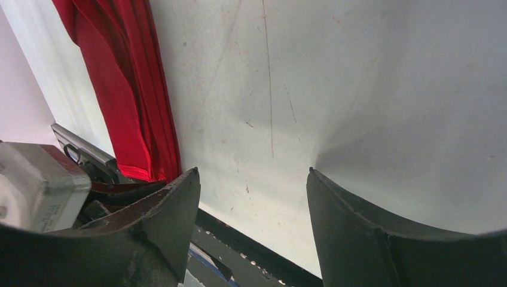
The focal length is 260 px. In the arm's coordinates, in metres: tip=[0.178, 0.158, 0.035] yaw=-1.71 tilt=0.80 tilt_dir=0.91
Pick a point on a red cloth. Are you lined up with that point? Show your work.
Red cloth: at (110, 25)
Where the gripper would land if it went straight down: (280, 154)
Offset right in the picture ≈ -0.183 m
Offset up in the picture ≈ 0.065 m
Picture right, in the arm's axes = (cos(yaw), sin(yaw)) = (cos(-1.71), sin(-1.71)) = (-0.139, -0.990)
Picture up, in the arm's axes = (-sin(yaw), cos(yaw)) = (0.990, -0.139)
Move = offset right × picture right + offset up × picture up = -0.183 × (-0.139, -0.990) + 0.065 × (0.990, -0.139) = (0.090, 0.172) m
New position = tip + move = (0.178, 0.158) + (0.090, 0.172) = (0.268, 0.330) m
Distance to move = √(0.090² + 0.172²) = 0.194 m
Lined up (within 0.02 m)? 0.194 ≥ 0.02, so no
